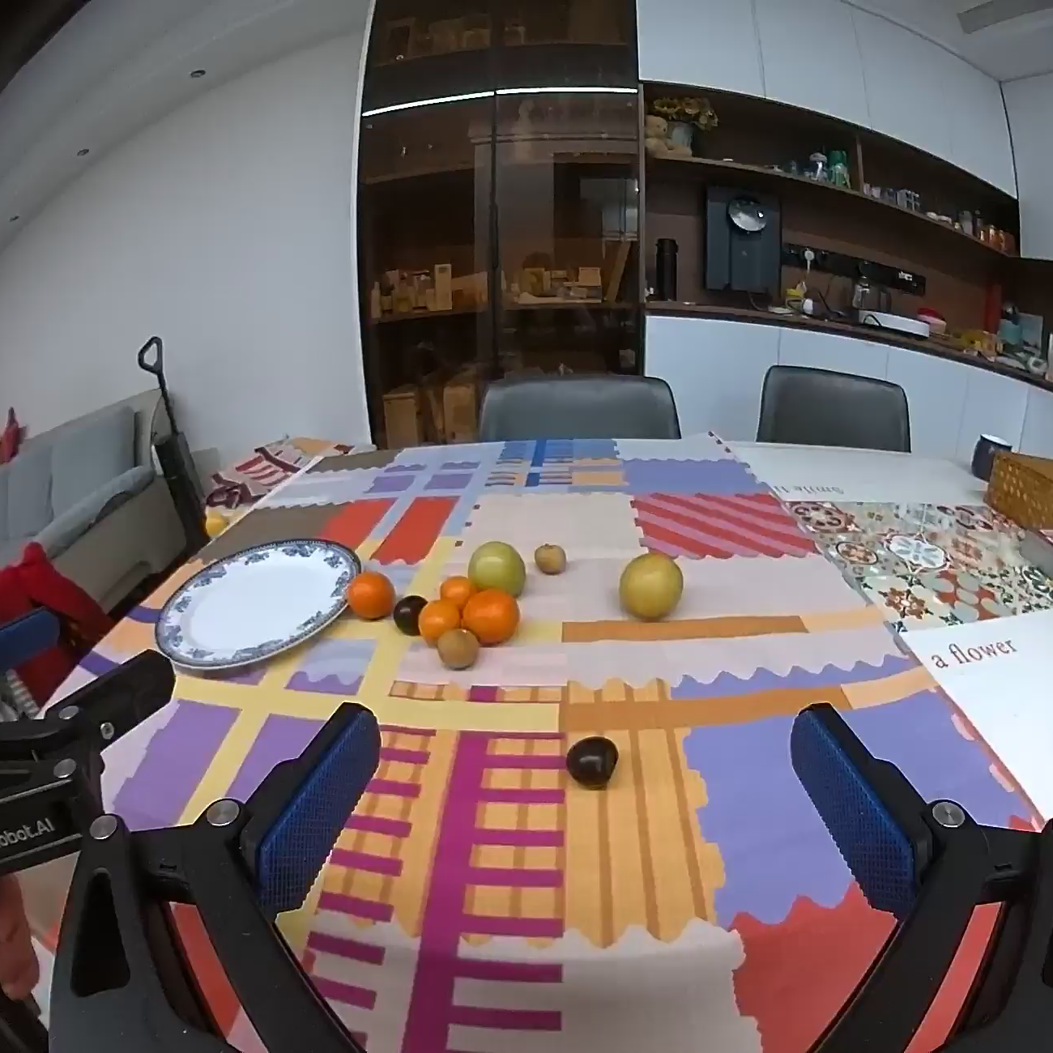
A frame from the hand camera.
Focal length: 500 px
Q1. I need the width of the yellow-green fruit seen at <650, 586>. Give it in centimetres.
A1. 5

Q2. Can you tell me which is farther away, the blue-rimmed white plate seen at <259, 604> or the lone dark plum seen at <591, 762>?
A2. blue-rimmed white plate

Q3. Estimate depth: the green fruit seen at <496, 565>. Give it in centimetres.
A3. 39

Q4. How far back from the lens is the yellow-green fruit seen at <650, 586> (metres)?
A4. 0.37

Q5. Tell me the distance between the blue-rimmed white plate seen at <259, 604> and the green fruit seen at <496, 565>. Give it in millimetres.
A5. 232

